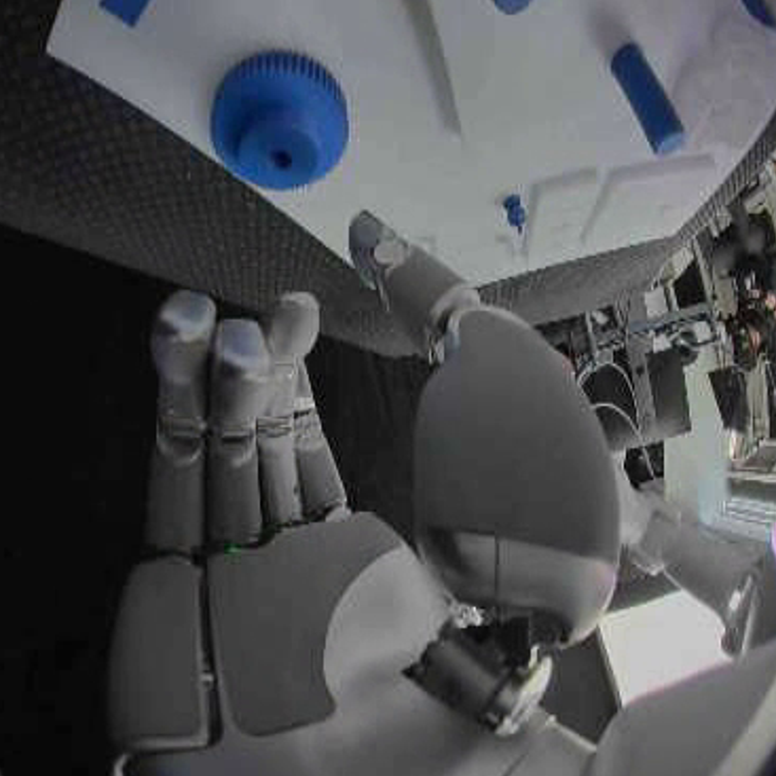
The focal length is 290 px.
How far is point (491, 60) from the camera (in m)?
0.076
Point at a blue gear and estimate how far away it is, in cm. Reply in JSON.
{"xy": [280, 119], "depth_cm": 8.9}
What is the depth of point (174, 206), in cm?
15.0
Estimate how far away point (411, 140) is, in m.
0.129
